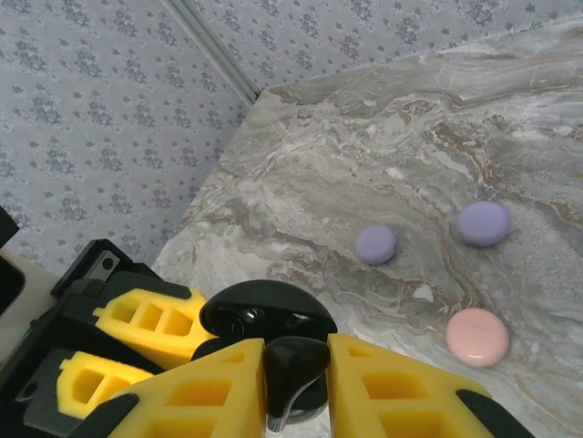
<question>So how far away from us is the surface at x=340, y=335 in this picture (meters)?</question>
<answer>That's 0.090 meters.</answer>
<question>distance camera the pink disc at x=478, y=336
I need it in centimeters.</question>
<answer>30.0 centimeters or so.</answer>
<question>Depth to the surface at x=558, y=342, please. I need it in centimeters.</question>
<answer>That's 28.4 centimeters.</answer>
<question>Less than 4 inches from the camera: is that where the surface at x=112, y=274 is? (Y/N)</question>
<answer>N</answer>
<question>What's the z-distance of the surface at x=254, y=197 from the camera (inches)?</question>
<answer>That's 24.8 inches.</answer>
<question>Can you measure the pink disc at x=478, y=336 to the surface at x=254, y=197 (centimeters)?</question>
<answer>42.3 centimeters or so.</answer>
